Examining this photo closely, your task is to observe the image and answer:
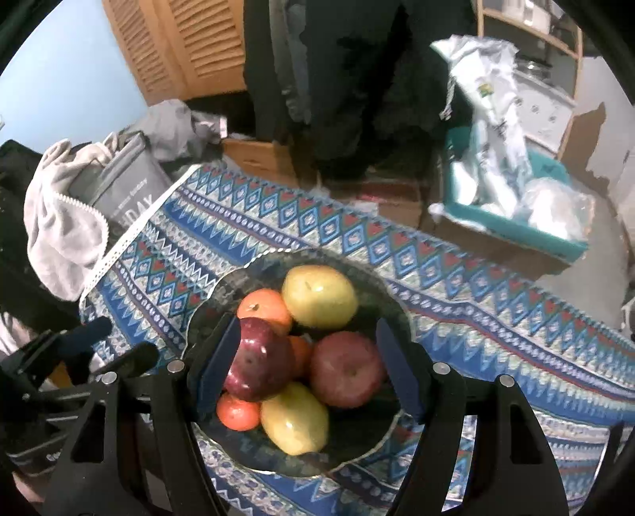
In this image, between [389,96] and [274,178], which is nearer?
[389,96]

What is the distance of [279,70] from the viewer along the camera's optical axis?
0.401 metres

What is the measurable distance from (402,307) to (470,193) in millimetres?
325

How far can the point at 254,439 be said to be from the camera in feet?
0.676

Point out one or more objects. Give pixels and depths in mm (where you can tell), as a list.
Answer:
- yellow fruit [296,423]: 171 mm
- dark red apple [258,365]: 168 mm
- blue patterned tablecloth [496,318]: 208 mm
- dark glass bowl [206,314]
- yellow-green apple [320,296]: 225 mm
- small tangerine [238,413]: 190 mm

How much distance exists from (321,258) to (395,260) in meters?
0.090

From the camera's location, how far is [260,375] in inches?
6.53

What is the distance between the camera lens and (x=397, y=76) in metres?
0.374

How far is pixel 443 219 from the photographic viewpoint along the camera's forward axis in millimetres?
383

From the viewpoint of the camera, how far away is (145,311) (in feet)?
1.048

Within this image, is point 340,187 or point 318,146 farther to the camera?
point 340,187

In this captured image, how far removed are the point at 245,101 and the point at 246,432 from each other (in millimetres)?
967

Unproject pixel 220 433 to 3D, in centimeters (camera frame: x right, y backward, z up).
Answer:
(-9.0, -19.4, -18.3)

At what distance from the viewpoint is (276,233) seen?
35.0 cm

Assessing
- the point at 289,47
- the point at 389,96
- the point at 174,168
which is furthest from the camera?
the point at 174,168

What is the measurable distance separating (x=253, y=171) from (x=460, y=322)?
0.851m

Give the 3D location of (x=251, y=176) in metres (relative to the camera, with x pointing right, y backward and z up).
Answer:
(-0.099, -0.412, 0.142)

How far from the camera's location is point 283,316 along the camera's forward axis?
241 millimetres
